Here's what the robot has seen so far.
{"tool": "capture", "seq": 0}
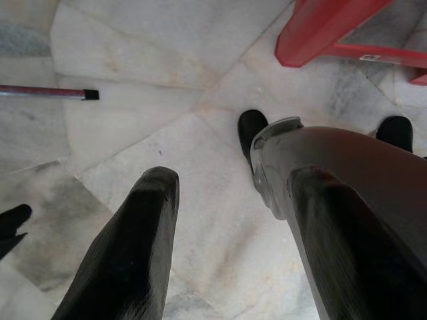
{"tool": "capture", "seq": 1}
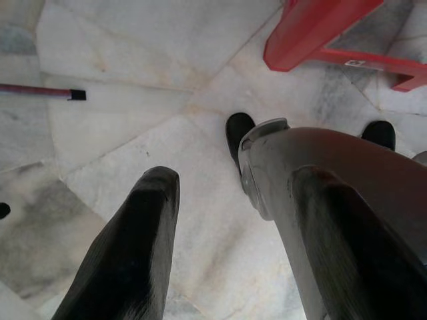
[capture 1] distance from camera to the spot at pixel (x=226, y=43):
59.4 cm.
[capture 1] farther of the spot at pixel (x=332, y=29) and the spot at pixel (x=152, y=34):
The spot at pixel (x=152, y=34).
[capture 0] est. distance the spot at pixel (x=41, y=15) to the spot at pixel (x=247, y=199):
62.8 cm.
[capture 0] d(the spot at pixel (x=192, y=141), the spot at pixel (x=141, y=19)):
29.1 cm.
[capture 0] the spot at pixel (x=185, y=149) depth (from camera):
63.6 cm.
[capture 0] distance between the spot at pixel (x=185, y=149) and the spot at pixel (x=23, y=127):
39.3 cm.
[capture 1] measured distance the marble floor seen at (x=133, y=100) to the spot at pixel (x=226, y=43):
24.4 cm.
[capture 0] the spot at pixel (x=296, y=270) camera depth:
66.5 cm.
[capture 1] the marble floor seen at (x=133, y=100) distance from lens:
61.3 cm.
